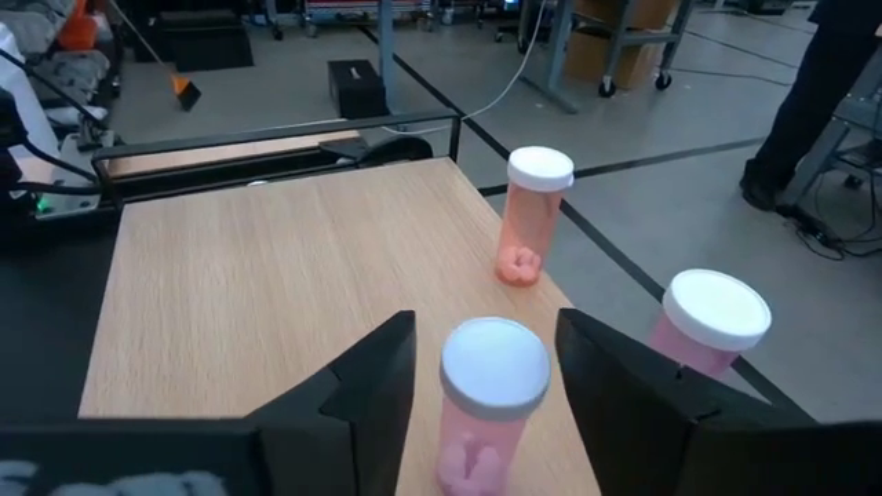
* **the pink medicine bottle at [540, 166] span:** 6cm
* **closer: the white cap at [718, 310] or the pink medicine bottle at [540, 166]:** The white cap
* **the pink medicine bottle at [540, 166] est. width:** 2cm
